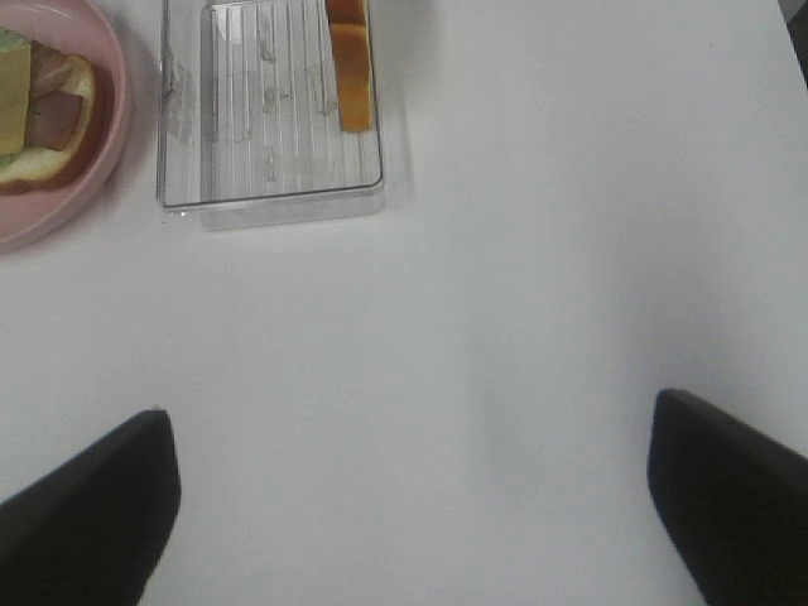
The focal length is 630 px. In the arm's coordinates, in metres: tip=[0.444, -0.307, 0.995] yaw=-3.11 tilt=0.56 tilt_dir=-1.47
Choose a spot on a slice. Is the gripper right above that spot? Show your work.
Slice: at (349, 37)
Spot straight below the gripper: (412, 417)
Gap right in the image ≈ -0.032 m
Gap up in the image ≈ 0.198 m
Image right, in the arm's axes = (cos(yaw), sin(yaw)) = (cos(-3.11), sin(-3.11)) = (-1.000, -0.032)
Image up, in the arm's axes = (-sin(yaw), cos(yaw)) = (0.032, -1.000)
Move = gap right × image right + gap up × image up = -0.032 × (-1.000, -0.032) + 0.198 × (0.032, -1.000) = (0.038, -0.197) m
Target = tip + move = (0.444, -0.307) + (0.038, -0.197) = (0.482, -0.504) m
Length of the move = √(0.038² + (-0.197)²) = 0.201 m
Lined up (within 0.02 m)? 0.201 ≥ 0.02, so no
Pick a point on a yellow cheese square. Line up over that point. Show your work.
Yellow cheese square: at (15, 62)
Spot straight below the gripper: (412, 417)
Gap right in the image ≈ -0.256 m
Gap up in the image ≈ 0.226 m
Image right, in the arm's axes = (cos(yaw), sin(yaw)) = (cos(-3.11), sin(-3.11)) = (-1.000, -0.032)
Image up, in the arm's axes = (-sin(yaw), cos(yaw)) = (0.032, -1.000)
Move = gap right × image right + gap up × image up = -0.256 × (-1.000, -0.032) + 0.226 × (0.032, -1.000) = (0.263, -0.218) m
Target = tip + move = (0.444, -0.307) + (0.263, -0.218) = (0.707, -0.525) m
Length of the move = √(0.263² + (-0.218)²) = 0.342 m
Already lined up (within 0.02 m)? 0.342 ≥ 0.02, so no
